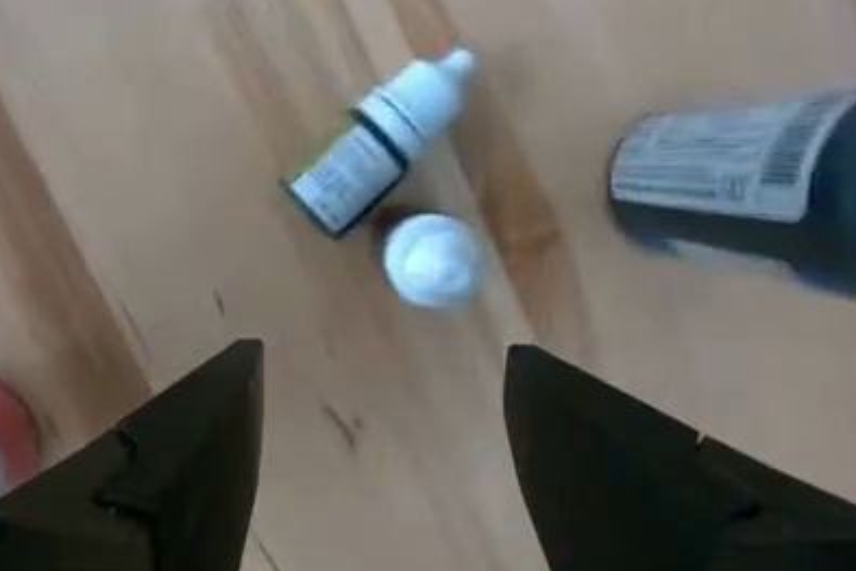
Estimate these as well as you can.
Can I get the width of the small bottle at (x=404, y=112) (inches)?
About 0.7 in
How much does the small bottle at (x=404, y=112) measure along its longest side (inches)?
About 2.0 in
